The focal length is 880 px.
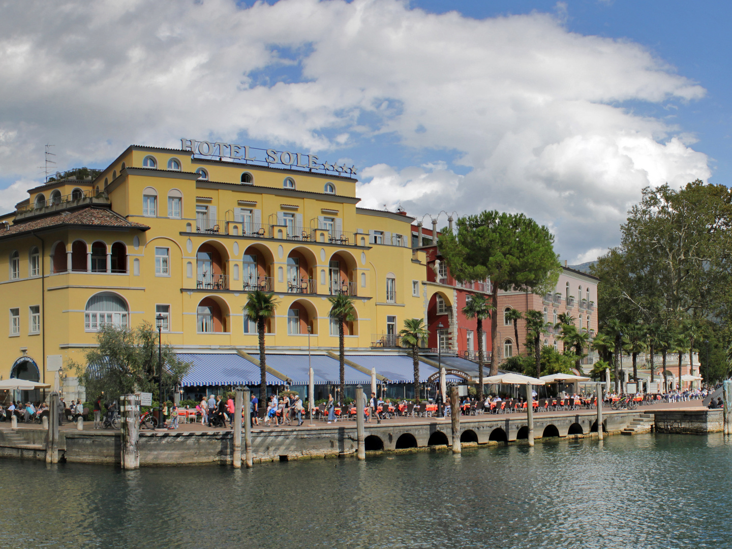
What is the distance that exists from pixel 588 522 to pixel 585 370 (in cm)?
5394

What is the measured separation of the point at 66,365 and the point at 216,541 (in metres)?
27.2

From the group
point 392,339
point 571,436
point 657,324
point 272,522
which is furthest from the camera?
point 657,324

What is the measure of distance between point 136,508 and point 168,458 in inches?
296

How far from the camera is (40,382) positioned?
4834cm

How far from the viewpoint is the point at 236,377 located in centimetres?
4704

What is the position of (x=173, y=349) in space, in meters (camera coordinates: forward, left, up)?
(45.97, 10.21, -4.00)

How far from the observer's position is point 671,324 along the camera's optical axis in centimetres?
7104

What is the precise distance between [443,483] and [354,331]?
26398 mm

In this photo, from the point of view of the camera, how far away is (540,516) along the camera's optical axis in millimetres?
26476

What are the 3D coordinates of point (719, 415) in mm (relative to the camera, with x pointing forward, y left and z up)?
(54114, -21288, -8483)

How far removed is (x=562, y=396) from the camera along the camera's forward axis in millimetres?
55332

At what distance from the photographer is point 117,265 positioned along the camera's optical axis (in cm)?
5016

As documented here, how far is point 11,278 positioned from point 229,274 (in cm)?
1289

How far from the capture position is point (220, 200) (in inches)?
2125

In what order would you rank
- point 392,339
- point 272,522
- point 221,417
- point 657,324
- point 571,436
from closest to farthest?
point 272,522
point 221,417
point 571,436
point 392,339
point 657,324

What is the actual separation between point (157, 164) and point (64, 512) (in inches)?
1180

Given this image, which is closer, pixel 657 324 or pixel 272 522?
pixel 272 522

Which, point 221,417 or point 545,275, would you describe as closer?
point 221,417

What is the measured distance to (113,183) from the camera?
52679 mm

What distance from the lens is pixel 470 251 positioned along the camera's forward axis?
60.6 meters

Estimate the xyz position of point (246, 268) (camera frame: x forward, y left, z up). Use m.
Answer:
(54.87, 7.51, 0.40)

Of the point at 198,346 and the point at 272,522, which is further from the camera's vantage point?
the point at 198,346
